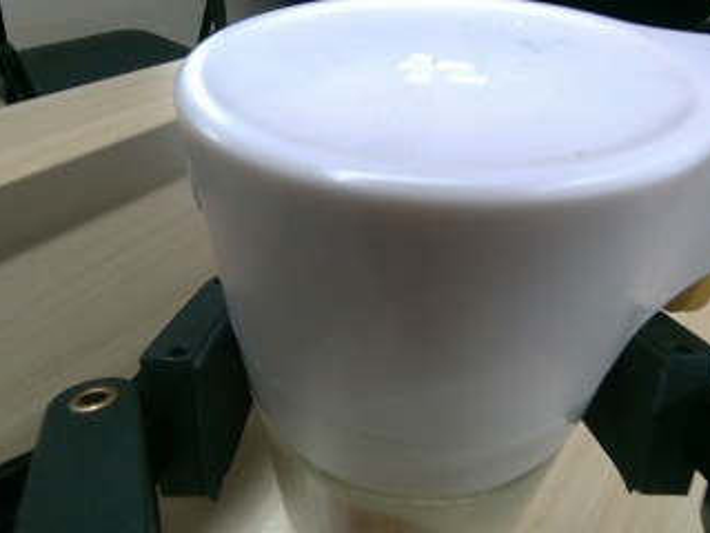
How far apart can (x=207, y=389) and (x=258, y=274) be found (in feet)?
0.085

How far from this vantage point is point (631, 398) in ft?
0.247

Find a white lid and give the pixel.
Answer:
[444, 143]

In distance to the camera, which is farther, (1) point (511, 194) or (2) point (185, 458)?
(2) point (185, 458)

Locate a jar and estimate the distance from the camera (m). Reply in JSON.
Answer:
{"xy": [422, 334], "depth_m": 0.055}

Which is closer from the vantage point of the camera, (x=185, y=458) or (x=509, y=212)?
(x=509, y=212)

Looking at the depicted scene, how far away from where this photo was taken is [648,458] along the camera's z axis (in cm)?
7.3

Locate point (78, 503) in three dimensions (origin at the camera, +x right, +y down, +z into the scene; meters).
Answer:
(-0.029, 0.025, 0.051)

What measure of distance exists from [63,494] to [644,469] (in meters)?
0.080

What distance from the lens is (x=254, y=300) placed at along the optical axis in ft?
0.205

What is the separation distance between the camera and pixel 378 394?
63mm

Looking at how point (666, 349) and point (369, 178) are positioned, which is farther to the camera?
point (666, 349)

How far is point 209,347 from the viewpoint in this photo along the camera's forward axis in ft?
0.241

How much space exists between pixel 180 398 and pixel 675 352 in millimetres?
74

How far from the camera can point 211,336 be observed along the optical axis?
7.6cm

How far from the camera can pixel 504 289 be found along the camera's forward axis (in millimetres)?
51

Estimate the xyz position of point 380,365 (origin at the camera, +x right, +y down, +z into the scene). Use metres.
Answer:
(0.003, 0.012, 0.059)

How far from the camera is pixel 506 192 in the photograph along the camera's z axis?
0.044 metres
